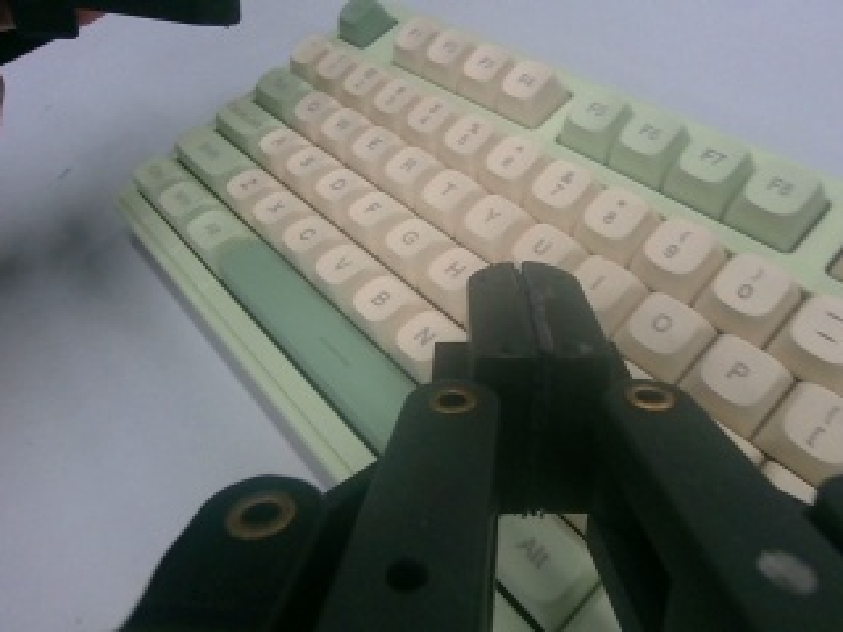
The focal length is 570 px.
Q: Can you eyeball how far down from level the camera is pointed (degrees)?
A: 53
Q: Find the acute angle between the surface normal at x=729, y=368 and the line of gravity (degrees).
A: 5
